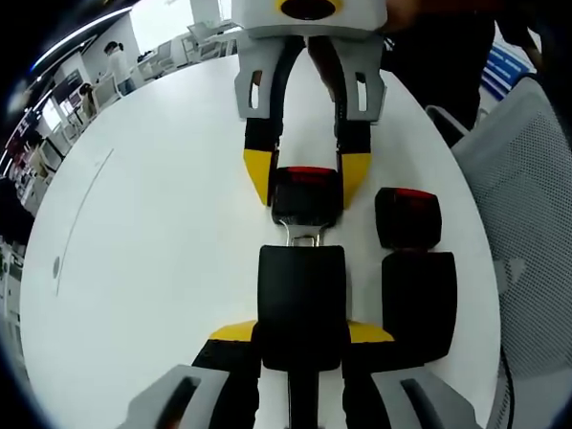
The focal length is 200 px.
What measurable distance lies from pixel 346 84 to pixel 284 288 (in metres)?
0.136

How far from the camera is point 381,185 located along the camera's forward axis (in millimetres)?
187

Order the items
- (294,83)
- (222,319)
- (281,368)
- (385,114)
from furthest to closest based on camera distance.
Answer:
(294,83), (385,114), (222,319), (281,368)

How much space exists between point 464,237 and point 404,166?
106 millimetres

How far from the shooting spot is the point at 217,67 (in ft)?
1.330

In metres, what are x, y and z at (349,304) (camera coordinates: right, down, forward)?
(0.047, 0.067, 0.137)

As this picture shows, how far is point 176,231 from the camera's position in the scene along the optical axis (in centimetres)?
17.9

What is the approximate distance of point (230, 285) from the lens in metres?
0.151

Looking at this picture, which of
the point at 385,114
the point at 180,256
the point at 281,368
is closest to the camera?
the point at 281,368

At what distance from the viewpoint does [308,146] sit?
8.54 inches

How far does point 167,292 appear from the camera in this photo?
0.491 ft

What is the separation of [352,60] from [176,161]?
0.225 metres

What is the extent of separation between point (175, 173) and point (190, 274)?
5.02 inches

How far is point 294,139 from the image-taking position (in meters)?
0.225

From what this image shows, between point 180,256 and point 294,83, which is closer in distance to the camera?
point 180,256

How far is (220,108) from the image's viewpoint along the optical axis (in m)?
0.279

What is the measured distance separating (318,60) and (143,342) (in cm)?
29.1

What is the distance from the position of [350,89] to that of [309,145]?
0.345ft

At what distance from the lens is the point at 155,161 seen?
0.235m

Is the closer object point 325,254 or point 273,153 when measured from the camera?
point 325,254

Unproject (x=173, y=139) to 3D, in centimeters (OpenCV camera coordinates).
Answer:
(-16.8, -11.2, 25.4)

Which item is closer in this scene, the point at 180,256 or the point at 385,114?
the point at 180,256

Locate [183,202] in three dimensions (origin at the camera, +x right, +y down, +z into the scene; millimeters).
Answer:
(-109, -13, 194)
